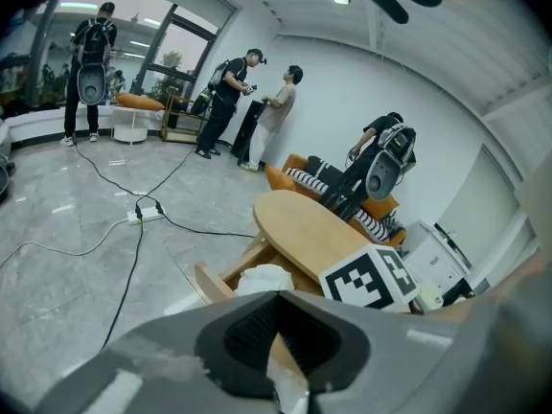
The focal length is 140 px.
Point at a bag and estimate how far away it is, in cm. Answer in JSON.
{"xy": [264, 280], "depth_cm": 25.4}
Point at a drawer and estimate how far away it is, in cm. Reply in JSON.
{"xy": [215, 282], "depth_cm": 23.7}
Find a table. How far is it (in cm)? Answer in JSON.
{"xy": [317, 233], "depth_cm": 45.1}
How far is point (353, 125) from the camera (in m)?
1.737
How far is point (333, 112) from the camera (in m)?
1.818
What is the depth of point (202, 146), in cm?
176.1
